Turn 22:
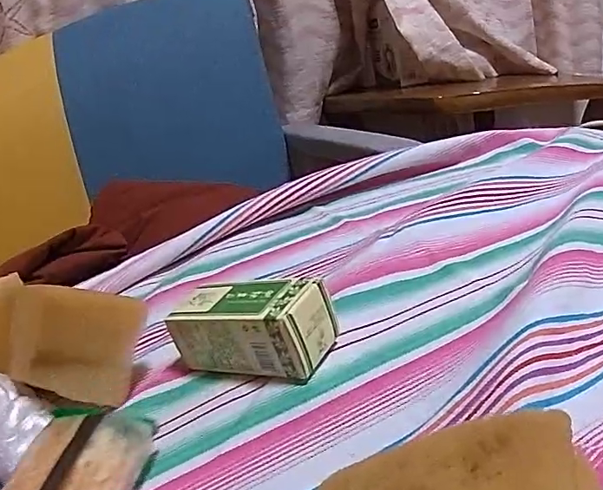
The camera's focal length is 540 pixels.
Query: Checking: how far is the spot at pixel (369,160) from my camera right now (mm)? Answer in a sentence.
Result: The photo places the spot at pixel (369,160) at a depth of 454 mm.
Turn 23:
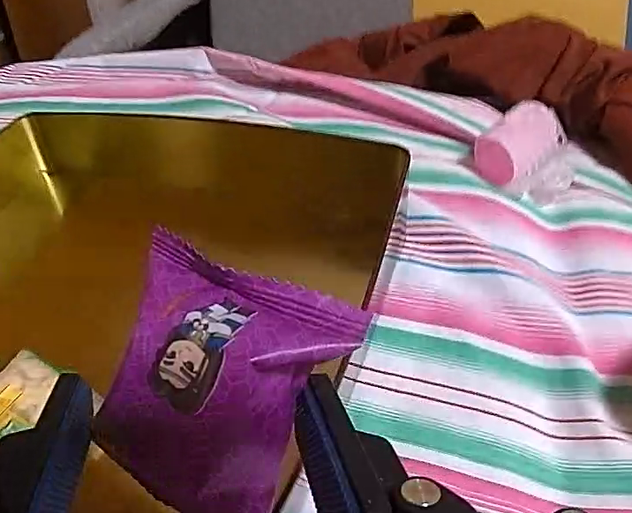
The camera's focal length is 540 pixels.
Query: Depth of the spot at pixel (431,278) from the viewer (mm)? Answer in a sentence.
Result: From where the picture was taken, the spot at pixel (431,278) is about 274 mm away.
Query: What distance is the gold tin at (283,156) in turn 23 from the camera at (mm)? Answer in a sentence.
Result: The z-distance from the camera to the gold tin at (283,156) in turn 23 is 301 mm.
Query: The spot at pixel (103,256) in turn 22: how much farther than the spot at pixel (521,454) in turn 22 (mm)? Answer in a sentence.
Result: How much farther the spot at pixel (103,256) in turn 22 is than the spot at pixel (521,454) in turn 22 from the camera: 329 mm.
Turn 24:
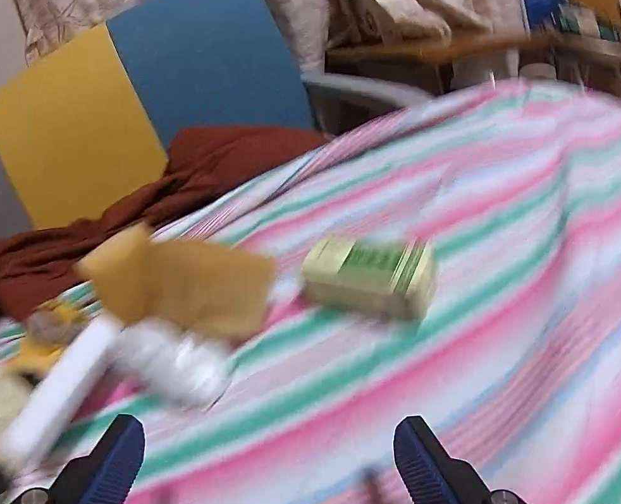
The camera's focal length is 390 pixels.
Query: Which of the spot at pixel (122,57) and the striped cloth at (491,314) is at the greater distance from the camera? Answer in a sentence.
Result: Of the spot at pixel (122,57) and the striped cloth at (491,314), the one sitting further away is the spot at pixel (122,57).
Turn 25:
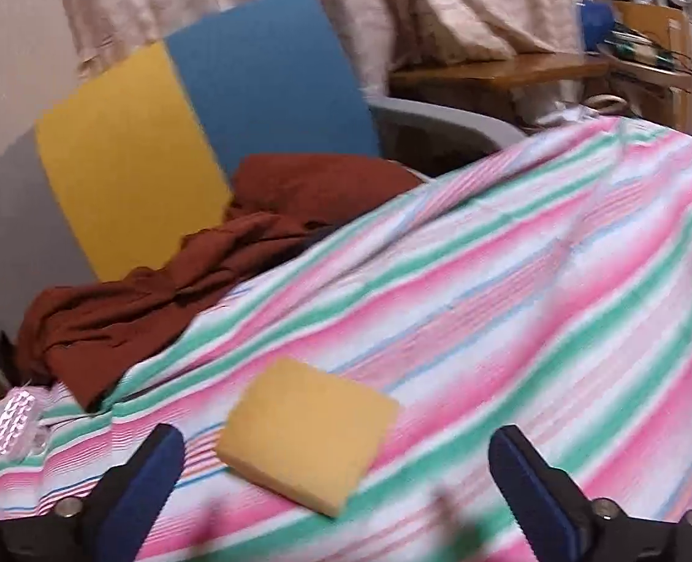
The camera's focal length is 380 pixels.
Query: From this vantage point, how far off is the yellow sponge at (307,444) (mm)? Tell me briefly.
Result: The yellow sponge at (307,444) sits 159 mm from the camera.
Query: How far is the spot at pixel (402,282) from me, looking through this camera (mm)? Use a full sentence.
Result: The distance from the camera to the spot at pixel (402,282) comes out to 265 mm.
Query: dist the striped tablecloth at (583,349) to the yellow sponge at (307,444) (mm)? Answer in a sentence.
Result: The striped tablecloth at (583,349) and the yellow sponge at (307,444) are 153 mm apart.
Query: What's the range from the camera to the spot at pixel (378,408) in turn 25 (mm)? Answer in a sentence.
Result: The camera sees the spot at pixel (378,408) in turn 25 at a depth of 176 mm.
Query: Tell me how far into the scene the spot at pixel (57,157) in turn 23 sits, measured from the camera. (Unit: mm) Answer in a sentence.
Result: The camera is separated from the spot at pixel (57,157) in turn 23 by 358 mm.
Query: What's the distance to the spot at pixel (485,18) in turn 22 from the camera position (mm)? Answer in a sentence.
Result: The spot at pixel (485,18) in turn 22 sits 1142 mm from the camera.
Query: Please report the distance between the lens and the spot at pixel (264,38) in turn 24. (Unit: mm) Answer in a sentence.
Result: The spot at pixel (264,38) in turn 24 sits 850 mm from the camera.
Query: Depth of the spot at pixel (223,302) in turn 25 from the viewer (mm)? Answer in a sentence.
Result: The distance from the camera to the spot at pixel (223,302) in turn 25 is 293 mm.
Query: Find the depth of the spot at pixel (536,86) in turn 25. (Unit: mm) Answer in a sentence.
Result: The distance from the camera to the spot at pixel (536,86) in turn 25 is 749 mm.
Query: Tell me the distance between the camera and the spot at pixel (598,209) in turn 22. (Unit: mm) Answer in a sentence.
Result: The spot at pixel (598,209) in turn 22 appears at a camera distance of 309 mm.
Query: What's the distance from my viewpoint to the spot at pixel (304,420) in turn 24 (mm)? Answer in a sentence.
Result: The z-distance from the camera to the spot at pixel (304,420) in turn 24 is 170 mm.
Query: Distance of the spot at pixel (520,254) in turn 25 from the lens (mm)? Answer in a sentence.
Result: The spot at pixel (520,254) in turn 25 has a depth from the camera of 253 mm.
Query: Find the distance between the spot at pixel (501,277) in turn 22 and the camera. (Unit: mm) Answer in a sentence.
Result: The distance from the camera to the spot at pixel (501,277) in turn 22 is 255 mm.
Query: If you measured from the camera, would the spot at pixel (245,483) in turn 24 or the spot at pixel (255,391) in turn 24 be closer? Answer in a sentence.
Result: Weighing the spot at pixel (245,483) in turn 24 against the spot at pixel (255,391) in turn 24 for camera distance, the nearer is the spot at pixel (245,483) in turn 24.
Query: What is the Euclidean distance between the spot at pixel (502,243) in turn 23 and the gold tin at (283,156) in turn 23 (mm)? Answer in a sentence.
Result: The spot at pixel (502,243) in turn 23 and the gold tin at (283,156) in turn 23 sit about 133 mm from each other.
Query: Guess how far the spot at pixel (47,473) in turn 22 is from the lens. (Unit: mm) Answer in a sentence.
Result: From the lens, the spot at pixel (47,473) in turn 22 is about 157 mm away.
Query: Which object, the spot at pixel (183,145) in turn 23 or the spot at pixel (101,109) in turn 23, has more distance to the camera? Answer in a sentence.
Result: Checking the spot at pixel (183,145) in turn 23 against the spot at pixel (101,109) in turn 23, the farther from the camera turns out to be the spot at pixel (101,109) in turn 23.
